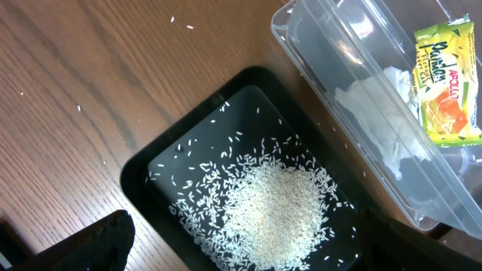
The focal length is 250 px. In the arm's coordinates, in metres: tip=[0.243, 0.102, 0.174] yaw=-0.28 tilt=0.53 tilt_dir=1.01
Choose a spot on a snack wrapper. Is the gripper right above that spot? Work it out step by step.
Snack wrapper: at (444, 74)
Spot straight below the gripper: (216, 174)
Offset right in the picture ≈ 0.234 m
Offset up in the picture ≈ 0.108 m
Picture right, in the arm's axes = (cos(yaw), sin(yaw)) = (cos(-0.28), sin(-0.28)) = (0.961, -0.276)
Picture up, in the arm's axes = (-sin(yaw), cos(yaw)) = (0.276, 0.961)
Move = offset right × picture right + offset up × picture up = 0.234 × (0.961, -0.276) + 0.108 × (0.276, 0.961) = (0.255, 0.039) m
New position = tip + move = (0.243, 0.102) + (0.255, 0.039) = (0.498, 0.141) m
Distance to move = √(0.255² + 0.039²) = 0.258 m
Lined up (within 0.02 m)? 0.258 ≥ 0.02, so no
